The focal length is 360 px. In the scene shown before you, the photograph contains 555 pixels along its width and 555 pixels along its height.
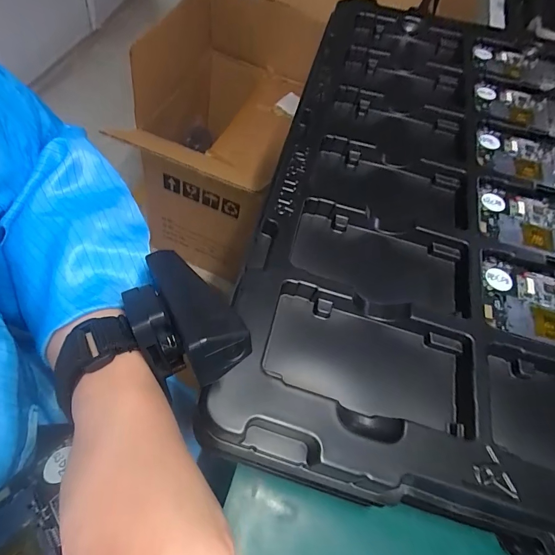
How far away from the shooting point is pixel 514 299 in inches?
11.59

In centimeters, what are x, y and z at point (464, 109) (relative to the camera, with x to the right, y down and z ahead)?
(17.9, -16.2, 40.8)

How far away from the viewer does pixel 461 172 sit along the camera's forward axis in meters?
0.36

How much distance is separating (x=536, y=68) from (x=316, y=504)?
0.55 m

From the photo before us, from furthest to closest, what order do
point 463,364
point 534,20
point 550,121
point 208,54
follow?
point 208,54 > point 534,20 > point 550,121 > point 463,364

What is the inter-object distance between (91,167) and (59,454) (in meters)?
0.17

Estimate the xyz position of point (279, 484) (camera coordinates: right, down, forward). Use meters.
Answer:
(0.000, 0.137, 0.222)

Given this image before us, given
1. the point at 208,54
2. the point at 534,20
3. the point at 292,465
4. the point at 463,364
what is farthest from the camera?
the point at 208,54

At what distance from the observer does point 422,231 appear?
0.32 meters

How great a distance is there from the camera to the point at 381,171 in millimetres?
371

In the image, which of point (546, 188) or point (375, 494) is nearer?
point (375, 494)

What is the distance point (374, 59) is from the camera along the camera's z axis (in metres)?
0.46

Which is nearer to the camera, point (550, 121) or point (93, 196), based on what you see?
point (93, 196)

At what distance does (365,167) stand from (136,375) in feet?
0.99

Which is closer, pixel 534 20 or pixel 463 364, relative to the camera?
pixel 463 364

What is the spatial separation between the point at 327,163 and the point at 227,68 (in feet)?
3.00

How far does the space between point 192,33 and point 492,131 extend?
0.90 metres

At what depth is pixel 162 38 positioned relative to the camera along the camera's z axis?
1.00 m

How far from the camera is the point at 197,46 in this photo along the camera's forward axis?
1.04 metres

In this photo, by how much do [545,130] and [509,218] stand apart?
151 mm

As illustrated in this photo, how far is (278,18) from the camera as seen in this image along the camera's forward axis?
98.6cm

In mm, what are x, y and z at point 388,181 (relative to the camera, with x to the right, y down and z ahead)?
(100, -87, 372)

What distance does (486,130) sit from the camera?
1.337ft
